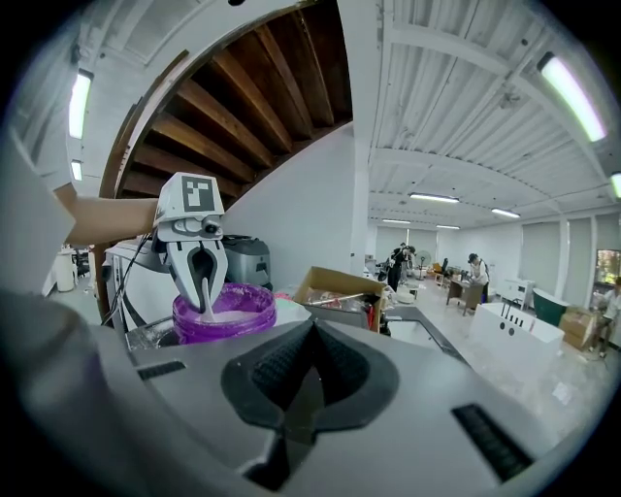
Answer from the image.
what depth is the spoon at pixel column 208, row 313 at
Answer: 0.16 m, roughly.
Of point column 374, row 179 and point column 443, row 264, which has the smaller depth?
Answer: Point column 374, row 179 is nearer.
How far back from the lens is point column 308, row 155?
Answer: Depth: 1.46 m.
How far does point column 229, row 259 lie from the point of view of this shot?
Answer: That's 1.11 m.
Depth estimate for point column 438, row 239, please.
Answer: Approximately 4.50 m.
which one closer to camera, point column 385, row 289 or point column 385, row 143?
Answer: Point column 385, row 289 is in front.
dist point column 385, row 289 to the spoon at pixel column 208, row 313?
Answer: roughly 1.06 m
